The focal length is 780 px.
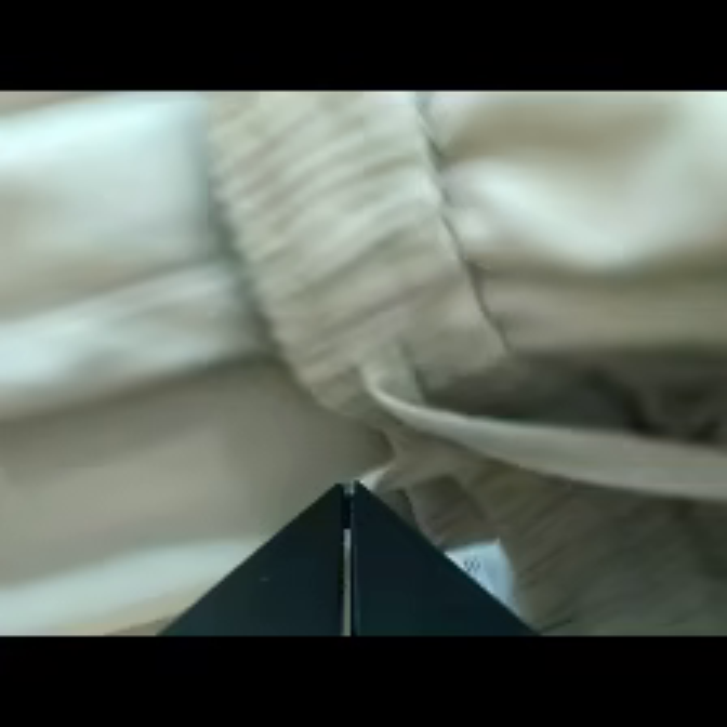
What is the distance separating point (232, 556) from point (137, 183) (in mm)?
117

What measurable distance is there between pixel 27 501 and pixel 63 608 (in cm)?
3.4

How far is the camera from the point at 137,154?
22.6 cm

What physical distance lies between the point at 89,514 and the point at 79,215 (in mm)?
87

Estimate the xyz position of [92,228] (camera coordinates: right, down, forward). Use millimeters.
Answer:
(-71, -42, 223)

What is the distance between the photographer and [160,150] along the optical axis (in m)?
0.23

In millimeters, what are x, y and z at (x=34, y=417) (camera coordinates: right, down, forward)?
(-87, 12, 222)

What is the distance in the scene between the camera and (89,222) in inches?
8.78

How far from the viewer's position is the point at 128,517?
0.23m

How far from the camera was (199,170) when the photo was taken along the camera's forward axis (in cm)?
23.3

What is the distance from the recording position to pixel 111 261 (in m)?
0.23

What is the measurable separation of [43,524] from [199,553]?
1.86 inches

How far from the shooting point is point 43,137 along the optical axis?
217 millimetres

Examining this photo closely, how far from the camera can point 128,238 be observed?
0.23m

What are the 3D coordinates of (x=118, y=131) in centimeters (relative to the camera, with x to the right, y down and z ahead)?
(-6.4, -7.1, 22.4)

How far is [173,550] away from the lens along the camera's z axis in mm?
240

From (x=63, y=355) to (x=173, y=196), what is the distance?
5.6 cm

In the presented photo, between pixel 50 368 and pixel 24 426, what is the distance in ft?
0.06
